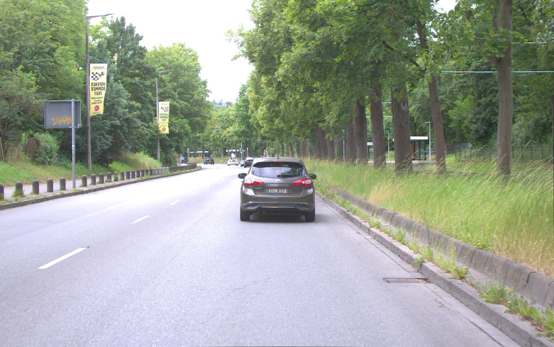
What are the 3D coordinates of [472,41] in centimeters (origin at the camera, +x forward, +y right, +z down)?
(1930, 385, -249)

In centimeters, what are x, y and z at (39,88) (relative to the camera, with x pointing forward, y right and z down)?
(6062, -1442, -493)

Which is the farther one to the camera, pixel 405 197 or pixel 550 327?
pixel 405 197

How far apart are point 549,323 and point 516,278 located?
2454 millimetres

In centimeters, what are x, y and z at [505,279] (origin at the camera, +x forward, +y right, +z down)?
(1059, 247, 116)

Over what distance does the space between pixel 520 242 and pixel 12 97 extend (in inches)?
1775

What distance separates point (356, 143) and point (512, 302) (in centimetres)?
4759

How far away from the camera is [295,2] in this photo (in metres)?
33.0

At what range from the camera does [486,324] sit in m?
9.09

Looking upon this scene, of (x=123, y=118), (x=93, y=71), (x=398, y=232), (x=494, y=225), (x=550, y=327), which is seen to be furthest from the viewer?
(x=123, y=118)

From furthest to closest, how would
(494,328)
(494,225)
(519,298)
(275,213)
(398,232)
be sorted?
(275,213) > (398,232) > (494,225) > (519,298) > (494,328)

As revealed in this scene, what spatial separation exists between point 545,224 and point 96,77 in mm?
65370

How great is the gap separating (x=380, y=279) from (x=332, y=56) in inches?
818

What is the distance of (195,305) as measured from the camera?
401 inches

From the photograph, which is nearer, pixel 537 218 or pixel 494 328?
pixel 494 328

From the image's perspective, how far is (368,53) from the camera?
1230 inches

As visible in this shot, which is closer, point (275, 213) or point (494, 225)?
point (494, 225)

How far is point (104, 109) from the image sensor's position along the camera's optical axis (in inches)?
2725

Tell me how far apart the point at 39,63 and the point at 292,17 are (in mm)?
34899

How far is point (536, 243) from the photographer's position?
403 inches

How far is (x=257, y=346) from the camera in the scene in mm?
7932

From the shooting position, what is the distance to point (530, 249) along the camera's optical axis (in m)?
10.4

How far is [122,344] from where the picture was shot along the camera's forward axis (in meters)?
8.05
